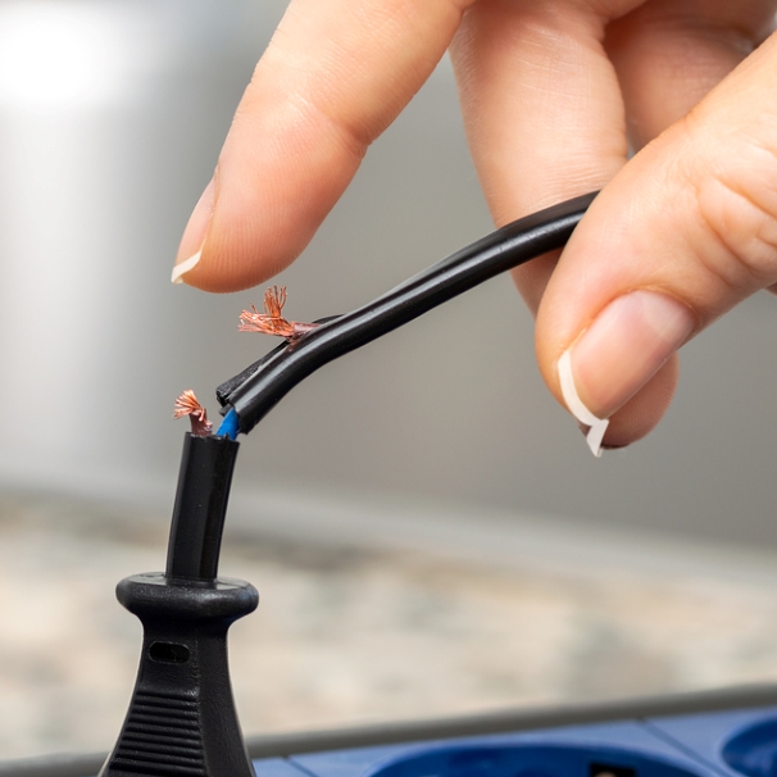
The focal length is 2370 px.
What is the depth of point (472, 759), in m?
0.309
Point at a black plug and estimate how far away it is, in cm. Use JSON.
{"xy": [178, 719], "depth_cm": 26.6}
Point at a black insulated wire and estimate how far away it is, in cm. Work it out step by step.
Location: (399, 307)
Edge pixels: (223, 404), (596, 192)
Size in the image = √((596 - 223)² + (404 - 192)²) = 429 px
Real size ≈ 4.8 cm
Depth = focal length × real size / size in the image = 2370 × 4.8 / 429 = 26.5 cm
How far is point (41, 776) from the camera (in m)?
0.295
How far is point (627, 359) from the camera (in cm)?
26.9
